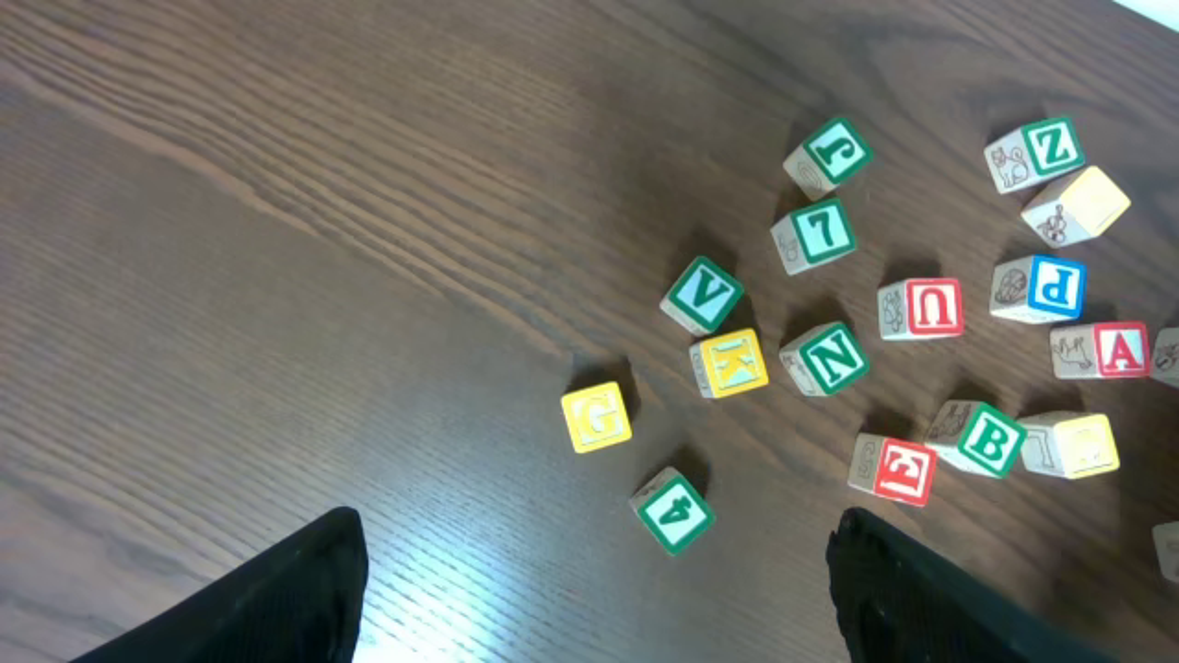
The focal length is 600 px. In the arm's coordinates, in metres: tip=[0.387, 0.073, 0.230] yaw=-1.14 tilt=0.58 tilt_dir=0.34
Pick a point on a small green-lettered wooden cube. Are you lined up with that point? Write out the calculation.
Small green-lettered wooden cube: at (669, 505)
Going straight down, the gripper lands at: (564, 444)
Gap right in the image ~ 0.053 m
Gap up in the image ~ -0.028 m
Image right, in the arm's axes = (cos(yaw), sin(yaw)) = (cos(-1.14), sin(-1.14)) = (0.418, -0.909)
Image up, in the arm's axes = (-sin(yaw), cos(yaw)) = (0.909, 0.418)
Move = gap right * image right + gap up * image up = 0.053 * (0.418, -0.909) + (-0.028) * (0.909, 0.418) = (-0.003, -0.060) m
Goal = tip + move = (0.387, 0.073) + (-0.003, -0.060) = (0.384, 0.013) m
Distance to move = sqrt((-0.003)**2 + (-0.060)**2) = 0.060 m
Lined up (within 0.02 m)? 0.060 >= 0.02, so no
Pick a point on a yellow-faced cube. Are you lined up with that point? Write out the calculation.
Yellow-faced cube: at (595, 407)
Going straight down, the gripper lands at: (564, 444)
Gap right in the image ~ 0.015 m
Gap up in the image ~ 0.021 m
Image right, in the arm's axes = (cos(yaw), sin(yaw)) = (cos(-1.14), sin(-1.14)) = (0.418, -0.909)
Image up, in the arm's axes = (-sin(yaw), cos(yaw)) = (0.909, 0.418)
Move = gap right * image right + gap up * image up = 0.015 * (0.418, -0.909) + 0.021 * (0.909, 0.418) = (0.025, -0.005) m
Goal = tip + move = (0.387, 0.073) + (0.025, -0.005) = (0.412, 0.068) m
Distance to move = sqrt(0.025**2 + (-0.005)**2) = 0.025 m
Lined up (within 0.02 m)? 0.025 >= 0.02, so no
